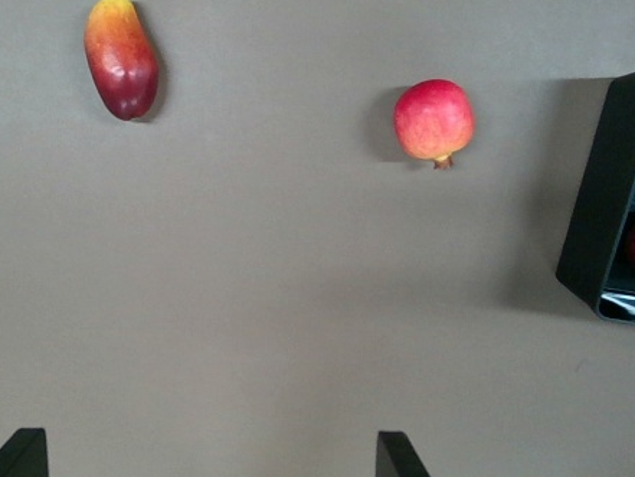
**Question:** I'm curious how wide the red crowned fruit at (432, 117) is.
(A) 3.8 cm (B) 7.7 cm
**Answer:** B

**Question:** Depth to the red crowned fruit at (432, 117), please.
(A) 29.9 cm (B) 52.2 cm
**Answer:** B

